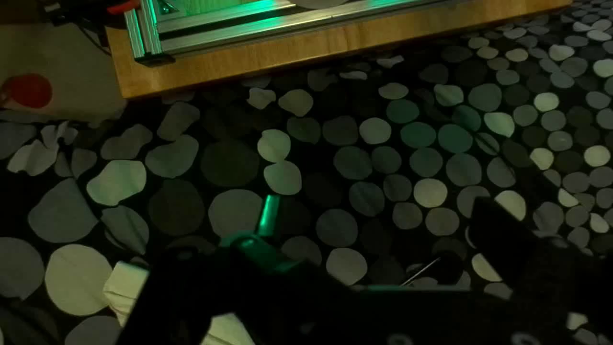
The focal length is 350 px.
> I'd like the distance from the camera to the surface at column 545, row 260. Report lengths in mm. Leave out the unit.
104
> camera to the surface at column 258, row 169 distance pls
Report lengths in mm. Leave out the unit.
487
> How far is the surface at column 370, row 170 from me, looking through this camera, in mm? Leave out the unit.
479
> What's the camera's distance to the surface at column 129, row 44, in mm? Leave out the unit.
467
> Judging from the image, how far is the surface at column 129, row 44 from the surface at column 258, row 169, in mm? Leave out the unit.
238
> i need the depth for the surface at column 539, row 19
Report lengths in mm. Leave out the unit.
527
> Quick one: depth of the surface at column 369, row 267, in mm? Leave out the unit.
470
